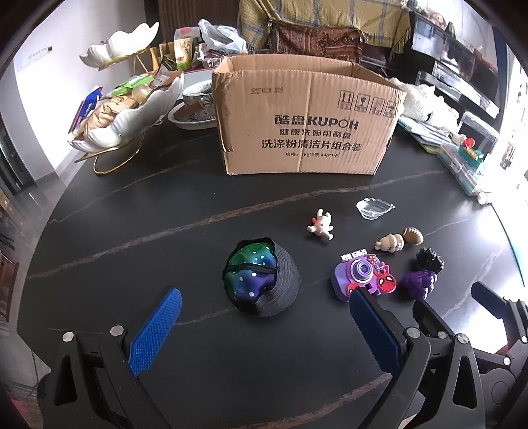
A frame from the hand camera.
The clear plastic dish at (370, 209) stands 0.02 m high.
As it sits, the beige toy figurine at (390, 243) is 0.02 m tall.
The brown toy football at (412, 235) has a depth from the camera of 0.21 m.
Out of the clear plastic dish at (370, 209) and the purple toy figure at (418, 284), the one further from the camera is the clear plastic dish.
